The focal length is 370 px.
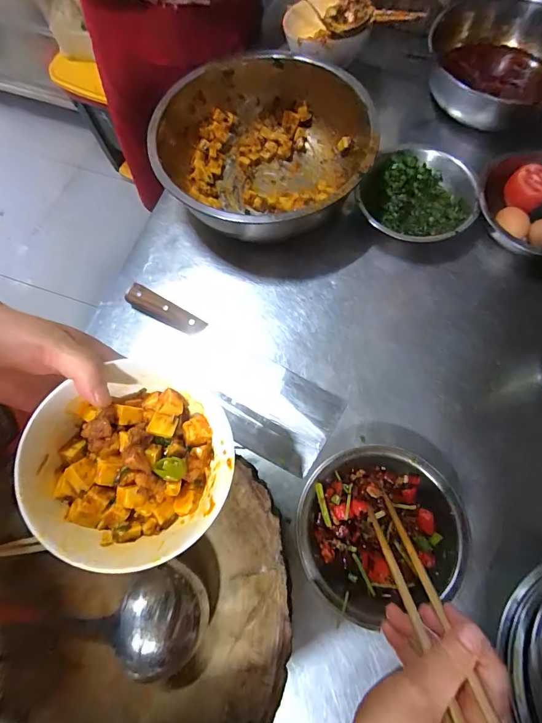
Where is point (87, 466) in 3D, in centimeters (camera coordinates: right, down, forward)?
(-13.2, 7.6, 27.0)

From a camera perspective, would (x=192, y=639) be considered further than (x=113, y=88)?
No

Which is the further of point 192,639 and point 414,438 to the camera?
point 414,438

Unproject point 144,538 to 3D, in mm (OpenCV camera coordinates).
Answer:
(-93, 130, 275)

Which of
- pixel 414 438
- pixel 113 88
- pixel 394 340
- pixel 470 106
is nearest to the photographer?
pixel 414 438

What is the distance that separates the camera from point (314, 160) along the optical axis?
0.611 meters

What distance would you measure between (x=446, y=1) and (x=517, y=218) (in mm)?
420

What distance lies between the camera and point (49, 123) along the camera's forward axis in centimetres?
159.5

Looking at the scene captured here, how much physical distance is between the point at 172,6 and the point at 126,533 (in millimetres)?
742

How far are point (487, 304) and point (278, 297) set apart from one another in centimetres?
29.0

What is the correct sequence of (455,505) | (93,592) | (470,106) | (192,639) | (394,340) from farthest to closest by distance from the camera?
1. (470,106)
2. (394,340)
3. (455,505)
4. (93,592)
5. (192,639)

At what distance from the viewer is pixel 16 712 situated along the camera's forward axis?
30.9 cm

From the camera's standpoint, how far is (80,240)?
5.836 feet

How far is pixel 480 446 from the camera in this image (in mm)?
458

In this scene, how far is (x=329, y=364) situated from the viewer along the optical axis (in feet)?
1.625

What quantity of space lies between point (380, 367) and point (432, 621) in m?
0.285

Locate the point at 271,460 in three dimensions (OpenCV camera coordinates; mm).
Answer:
(0, 121, 458)

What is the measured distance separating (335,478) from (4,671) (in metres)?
0.343

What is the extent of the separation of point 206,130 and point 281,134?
12.2 cm

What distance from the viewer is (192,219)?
58.5 centimetres

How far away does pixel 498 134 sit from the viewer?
610 mm

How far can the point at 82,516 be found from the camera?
26.5cm

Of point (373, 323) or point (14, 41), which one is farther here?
point (14, 41)
